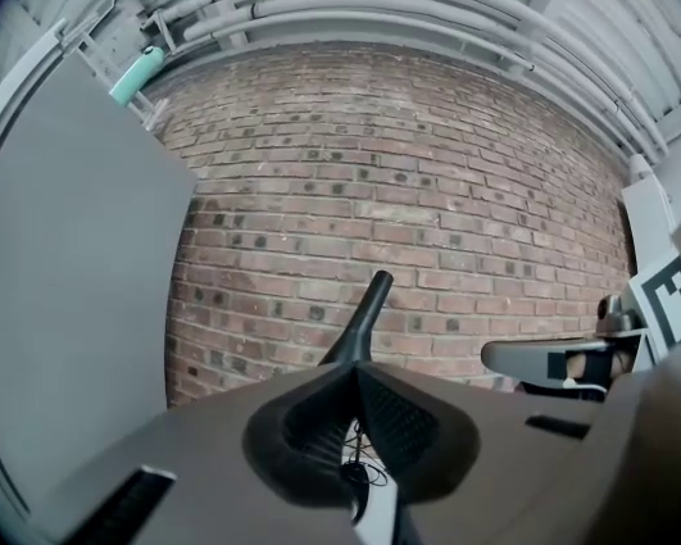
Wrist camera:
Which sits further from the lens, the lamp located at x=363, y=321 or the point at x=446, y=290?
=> Farther: the point at x=446, y=290
